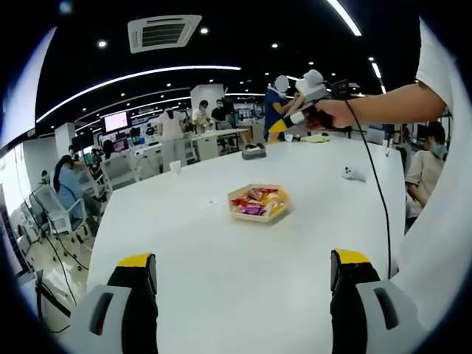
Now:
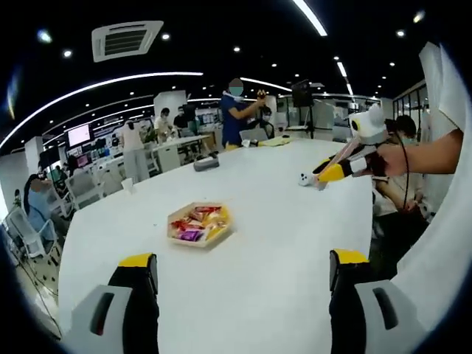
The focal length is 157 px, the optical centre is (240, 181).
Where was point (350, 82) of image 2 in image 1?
[384, 83]
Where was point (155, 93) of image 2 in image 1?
[192, 85]
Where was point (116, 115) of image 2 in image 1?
[152, 105]
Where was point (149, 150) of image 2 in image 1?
[188, 139]
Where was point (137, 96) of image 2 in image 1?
[174, 88]
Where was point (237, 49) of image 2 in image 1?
[275, 45]
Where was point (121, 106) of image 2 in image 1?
[157, 97]
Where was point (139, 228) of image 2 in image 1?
[193, 205]
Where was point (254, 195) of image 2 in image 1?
[305, 183]
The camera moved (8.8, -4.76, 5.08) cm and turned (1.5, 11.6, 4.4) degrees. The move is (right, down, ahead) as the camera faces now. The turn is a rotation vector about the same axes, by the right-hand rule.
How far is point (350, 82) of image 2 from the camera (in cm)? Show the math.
Same point in image 1: (384, 83)
Lens distortion: too large to triangulate
Depth by eye ≈ 377.8 cm
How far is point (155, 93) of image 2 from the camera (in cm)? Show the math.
Same point in image 1: (192, 85)
Lens distortion: too large to triangulate
Depth by eye ≈ 443.5 cm
